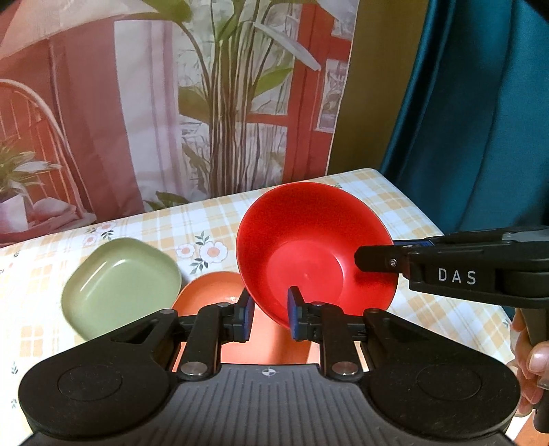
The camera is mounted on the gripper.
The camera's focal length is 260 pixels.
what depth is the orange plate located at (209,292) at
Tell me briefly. Approximately 27.9cm.
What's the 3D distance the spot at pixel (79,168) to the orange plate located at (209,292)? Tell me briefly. Best guess: 34.1cm.
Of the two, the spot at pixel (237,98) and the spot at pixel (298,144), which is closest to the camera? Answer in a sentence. The spot at pixel (237,98) is the nearer one.
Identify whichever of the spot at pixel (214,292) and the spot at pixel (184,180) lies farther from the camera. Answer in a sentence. The spot at pixel (184,180) is farther.
